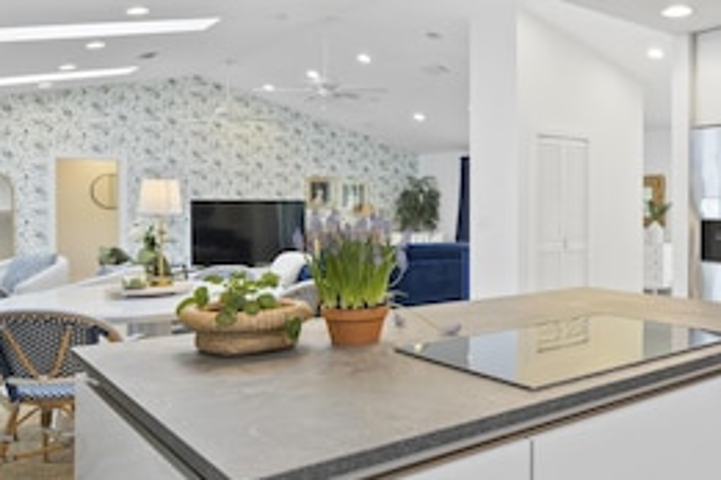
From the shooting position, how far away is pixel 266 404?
54.8 inches

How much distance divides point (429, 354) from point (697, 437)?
65 cm

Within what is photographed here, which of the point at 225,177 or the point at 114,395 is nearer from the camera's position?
the point at 114,395

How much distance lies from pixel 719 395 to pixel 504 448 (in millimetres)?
693

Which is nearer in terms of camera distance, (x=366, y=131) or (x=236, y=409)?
(x=236, y=409)

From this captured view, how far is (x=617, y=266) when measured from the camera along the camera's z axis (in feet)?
20.7

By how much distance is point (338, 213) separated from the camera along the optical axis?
1.86 meters

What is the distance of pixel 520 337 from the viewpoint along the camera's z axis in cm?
191

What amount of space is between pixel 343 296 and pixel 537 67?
4.28 m

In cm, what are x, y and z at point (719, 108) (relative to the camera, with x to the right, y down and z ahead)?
(200, -74, 370)

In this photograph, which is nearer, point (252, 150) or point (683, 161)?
point (683, 161)

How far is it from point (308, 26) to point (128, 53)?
5.84ft

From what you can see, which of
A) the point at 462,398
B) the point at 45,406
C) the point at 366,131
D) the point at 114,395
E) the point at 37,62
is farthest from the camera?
the point at 366,131

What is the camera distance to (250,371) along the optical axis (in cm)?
167

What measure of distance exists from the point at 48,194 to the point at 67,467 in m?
5.71

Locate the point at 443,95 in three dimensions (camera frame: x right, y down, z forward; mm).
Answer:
(1061, -1754, 8746)

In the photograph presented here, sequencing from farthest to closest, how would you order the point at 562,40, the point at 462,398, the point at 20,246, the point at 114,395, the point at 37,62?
the point at 20,246 → the point at 37,62 → the point at 562,40 → the point at 114,395 → the point at 462,398

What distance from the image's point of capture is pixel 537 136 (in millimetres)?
5627

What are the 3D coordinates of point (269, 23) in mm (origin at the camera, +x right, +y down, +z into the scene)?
(-713, -1942, 6843)

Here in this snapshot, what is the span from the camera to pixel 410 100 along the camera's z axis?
30.2ft

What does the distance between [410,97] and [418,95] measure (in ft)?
0.62

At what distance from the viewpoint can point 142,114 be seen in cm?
994

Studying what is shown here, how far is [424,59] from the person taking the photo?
7.48m
